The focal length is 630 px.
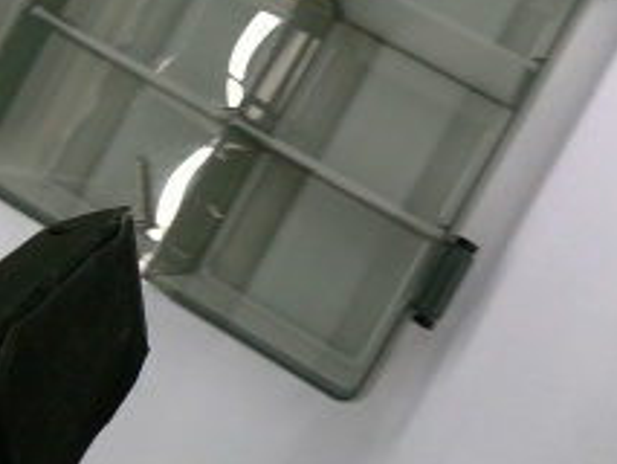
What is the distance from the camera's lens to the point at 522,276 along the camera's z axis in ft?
0.626

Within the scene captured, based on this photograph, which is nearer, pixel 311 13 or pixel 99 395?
pixel 99 395

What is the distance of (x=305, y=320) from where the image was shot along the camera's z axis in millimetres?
203

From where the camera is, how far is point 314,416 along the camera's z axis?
20.2 centimetres

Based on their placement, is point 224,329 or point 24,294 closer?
point 24,294

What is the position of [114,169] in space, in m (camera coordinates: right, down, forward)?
(-0.063, -0.021, 0.217)

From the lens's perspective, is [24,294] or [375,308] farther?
[375,308]

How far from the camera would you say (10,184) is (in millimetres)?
186

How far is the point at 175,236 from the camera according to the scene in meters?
0.178

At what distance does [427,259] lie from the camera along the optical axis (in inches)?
6.22

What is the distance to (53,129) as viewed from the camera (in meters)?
0.220

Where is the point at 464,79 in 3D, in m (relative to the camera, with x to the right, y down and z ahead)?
(0.049, -0.047, 0.191)

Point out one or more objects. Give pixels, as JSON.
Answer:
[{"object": "box", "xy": [346, 160]}]

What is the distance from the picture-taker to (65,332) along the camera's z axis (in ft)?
0.259

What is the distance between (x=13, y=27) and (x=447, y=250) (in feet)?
0.440

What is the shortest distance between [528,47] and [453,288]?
3.32 inches

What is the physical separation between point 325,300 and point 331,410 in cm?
3.5

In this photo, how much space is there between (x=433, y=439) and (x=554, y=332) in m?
0.051
